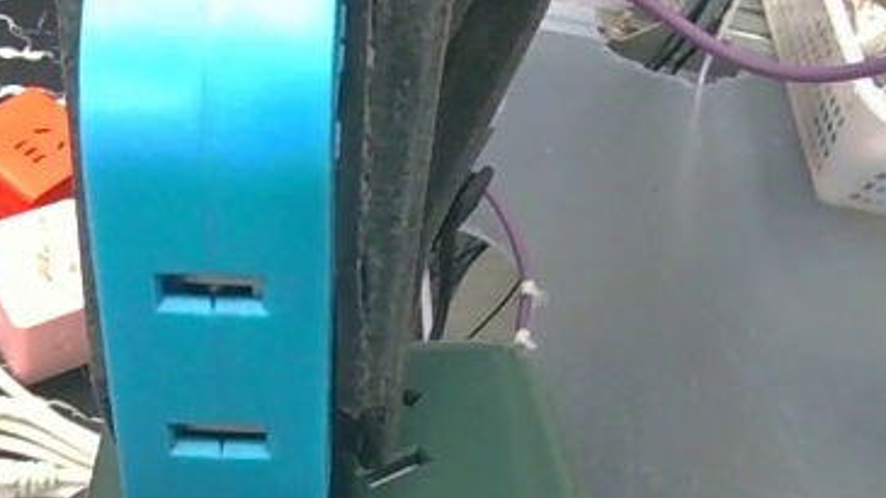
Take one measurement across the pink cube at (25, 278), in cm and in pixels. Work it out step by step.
Actual size ≈ 8.0 cm
Opposite edges: (19, 214), (36, 378)
Size in the image = √((36 − 19)² + (378 − 214)²) = 165 px
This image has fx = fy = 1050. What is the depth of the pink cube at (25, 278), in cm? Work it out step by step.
Distance from the camera = focal length × actual size / size in the image = 1050 × 8.0 / 165 = 50.9 cm
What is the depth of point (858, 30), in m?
0.709
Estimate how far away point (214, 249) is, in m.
0.072
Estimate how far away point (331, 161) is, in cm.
6.9
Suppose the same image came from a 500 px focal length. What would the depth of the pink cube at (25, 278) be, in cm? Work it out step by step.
Distance from the camera = focal length × actual size / size in the image = 500 × 8.0 / 165 = 24.2 cm
